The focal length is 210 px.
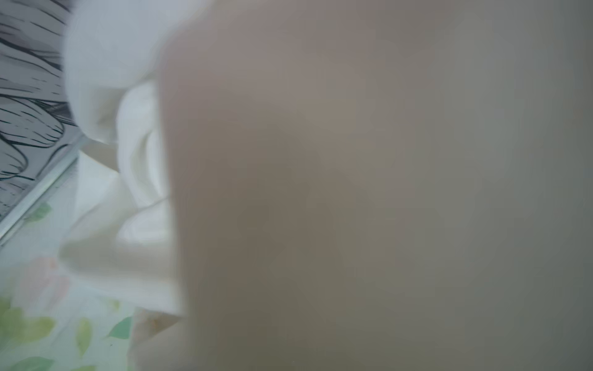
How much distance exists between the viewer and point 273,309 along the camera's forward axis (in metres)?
0.135

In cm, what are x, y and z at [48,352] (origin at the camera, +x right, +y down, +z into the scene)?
(-19.0, 12.9, 16.5)

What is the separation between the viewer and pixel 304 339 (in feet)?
0.208

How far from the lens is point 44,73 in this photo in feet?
0.533

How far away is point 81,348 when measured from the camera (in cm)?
16.8

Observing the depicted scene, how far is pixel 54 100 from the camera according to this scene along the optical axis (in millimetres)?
184

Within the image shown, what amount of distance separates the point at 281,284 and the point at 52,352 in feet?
0.639

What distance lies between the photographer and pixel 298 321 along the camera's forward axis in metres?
0.070

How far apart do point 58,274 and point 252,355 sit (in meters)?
0.176

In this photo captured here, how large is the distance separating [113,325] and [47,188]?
123 mm

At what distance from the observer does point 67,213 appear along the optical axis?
0.179 metres

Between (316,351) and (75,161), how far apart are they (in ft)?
0.784

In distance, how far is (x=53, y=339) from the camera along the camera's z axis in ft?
0.546

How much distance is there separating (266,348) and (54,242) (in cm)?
19.5

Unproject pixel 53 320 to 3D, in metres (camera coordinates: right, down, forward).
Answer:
(-0.190, 0.108, 0.168)

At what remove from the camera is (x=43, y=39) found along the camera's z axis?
145 millimetres

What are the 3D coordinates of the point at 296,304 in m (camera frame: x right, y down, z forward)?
(0.003, 0.044, 0.077)

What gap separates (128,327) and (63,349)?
0.046 m
